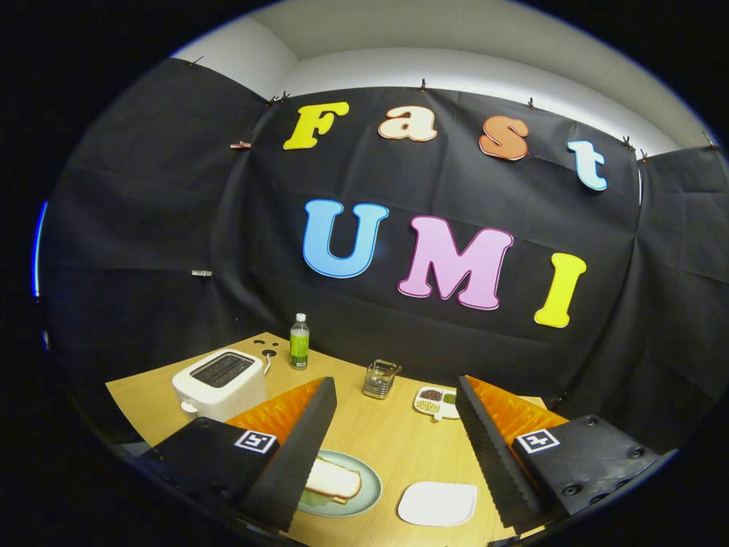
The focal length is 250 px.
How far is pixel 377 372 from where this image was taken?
648 mm

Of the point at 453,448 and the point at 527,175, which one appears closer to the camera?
the point at 453,448

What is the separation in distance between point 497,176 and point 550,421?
876 millimetres

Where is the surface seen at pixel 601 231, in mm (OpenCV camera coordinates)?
(835, -193, 574)

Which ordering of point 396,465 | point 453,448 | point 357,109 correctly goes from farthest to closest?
point 357,109, point 453,448, point 396,465

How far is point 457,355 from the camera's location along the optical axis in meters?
0.769

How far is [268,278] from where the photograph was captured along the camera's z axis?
102.1cm

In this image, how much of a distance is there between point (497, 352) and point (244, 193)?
1.341 meters

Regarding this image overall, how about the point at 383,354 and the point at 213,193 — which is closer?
the point at 383,354

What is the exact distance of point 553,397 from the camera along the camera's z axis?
63.9 cm

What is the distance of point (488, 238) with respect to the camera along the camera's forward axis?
72.3 cm

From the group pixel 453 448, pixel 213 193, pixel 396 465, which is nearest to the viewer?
pixel 396 465

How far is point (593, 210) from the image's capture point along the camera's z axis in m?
0.583

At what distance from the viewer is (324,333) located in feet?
3.069

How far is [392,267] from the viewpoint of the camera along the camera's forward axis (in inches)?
32.99

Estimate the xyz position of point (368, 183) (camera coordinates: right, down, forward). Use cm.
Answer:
(0.6, -37.9, 86.4)

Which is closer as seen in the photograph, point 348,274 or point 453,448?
point 453,448

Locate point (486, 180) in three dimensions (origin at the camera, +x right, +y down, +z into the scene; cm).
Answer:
(40.2, -37.4, 72.3)

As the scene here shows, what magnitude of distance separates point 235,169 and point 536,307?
1.506m

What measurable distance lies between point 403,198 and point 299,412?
2.724ft

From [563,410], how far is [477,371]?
0.478 meters

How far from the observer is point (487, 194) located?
28.53 inches

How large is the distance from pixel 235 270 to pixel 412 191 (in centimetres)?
87.5
